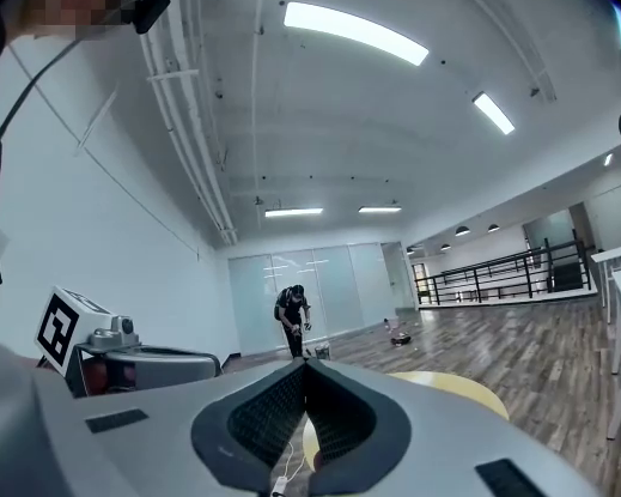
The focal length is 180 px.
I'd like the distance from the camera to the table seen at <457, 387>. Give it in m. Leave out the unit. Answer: 0.40
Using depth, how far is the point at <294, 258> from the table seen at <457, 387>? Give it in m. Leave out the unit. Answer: 4.38
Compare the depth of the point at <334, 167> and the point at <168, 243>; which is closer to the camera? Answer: point at <168, 243>
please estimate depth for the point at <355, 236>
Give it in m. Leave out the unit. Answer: 5.27
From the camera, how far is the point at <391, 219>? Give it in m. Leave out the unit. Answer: 5.89
